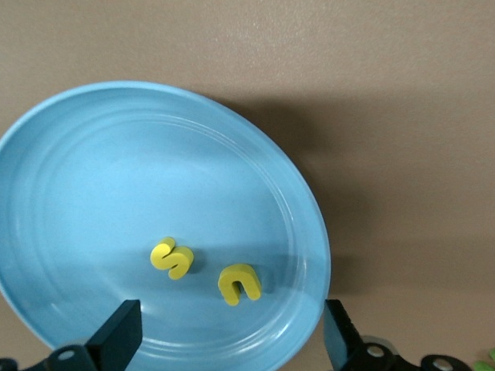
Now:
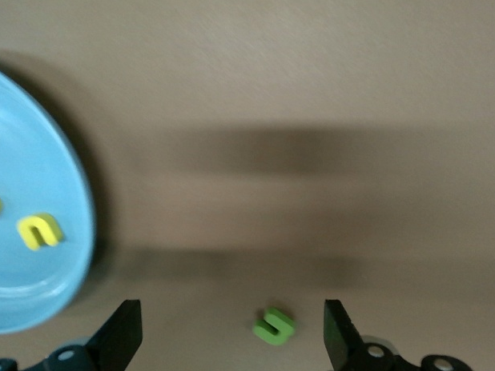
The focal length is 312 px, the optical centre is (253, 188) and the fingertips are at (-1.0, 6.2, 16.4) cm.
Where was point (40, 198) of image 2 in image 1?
[237, 241]
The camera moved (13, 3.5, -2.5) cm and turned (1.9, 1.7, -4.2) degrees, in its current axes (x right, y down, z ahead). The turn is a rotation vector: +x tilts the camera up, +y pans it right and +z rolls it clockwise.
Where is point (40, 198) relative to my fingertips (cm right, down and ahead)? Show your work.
Match in image 1: (237, 241)
Lens distortion: small
Without the rotation = (237, 241) rotated by (-1.9, -1.7, 4.2) degrees = (223, 250)
Parallax in x = 223 − 40 = 183 px
Pixels from centre = 223 − 253 = -30 px
Depth = (focal length × move right − pixels from centre × move ahead) ÷ parallax = (312 × 13 − (-30) × (-2.5)) ÷ 183 = (4056 − 75) ÷ 183 = 3981 ÷ 183 = 21.8 cm
Right of the camera ≈ -15.1 cm
Down from the camera ≈ 0.7 cm
Offset = (right, down, depth) − fingertips = (-15.1, 0.7, 21.8) − (-1.0, 6.2, 16.4) = (-14.1, -5.5, 5.4) cm
Is that point where the fingertips would close? no
